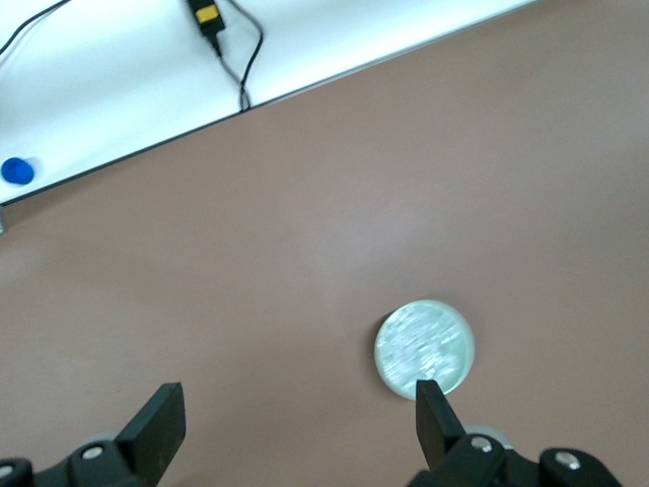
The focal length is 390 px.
> What's the range from the camera to the point at (134,311)? Answer in a sentence.
Looking through the camera, the point at (134,311) is about 59.0 cm away.
> distance from the point at (614,194) to the point at (69,196)? Answer in a sentence.
The vector from the point at (614,194) to the point at (69,196) has a length of 88.1 cm.
> Need depth of the point at (86,340) from the camera. Tell me briefly.
The point at (86,340) sits 58.2 cm from the camera.
> What's the distance from my viewpoint to the point at (614,194)? Answer in a sentence.
The camera sees the point at (614,194) at a depth of 64.7 cm.
> Check: the point at (599,30) nearer than 100 cm to camera? True or false?
true
> Range to the point at (379,463)? Answer in a sentence.
The estimated depth of the point at (379,463) from the camera is 57.8 cm.
> depth of the point at (69,196)
Answer in a sentence.
The point at (69,196) appears at a camera distance of 60.7 cm.
